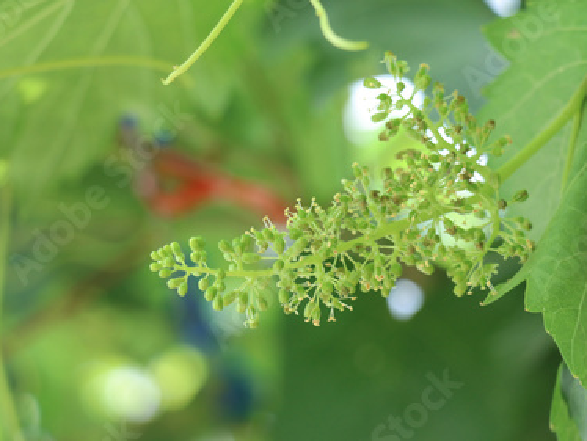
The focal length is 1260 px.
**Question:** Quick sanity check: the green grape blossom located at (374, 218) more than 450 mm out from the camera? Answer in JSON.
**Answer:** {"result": false}

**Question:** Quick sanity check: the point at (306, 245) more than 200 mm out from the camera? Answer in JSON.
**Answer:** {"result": true}

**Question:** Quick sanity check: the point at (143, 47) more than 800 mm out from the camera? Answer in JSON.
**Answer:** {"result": false}

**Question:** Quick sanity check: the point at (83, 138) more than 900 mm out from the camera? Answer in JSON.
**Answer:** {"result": false}

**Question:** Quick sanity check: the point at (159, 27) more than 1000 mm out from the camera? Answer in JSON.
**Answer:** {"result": false}

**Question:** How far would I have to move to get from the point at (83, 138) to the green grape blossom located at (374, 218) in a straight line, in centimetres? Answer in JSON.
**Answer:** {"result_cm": 18.1}

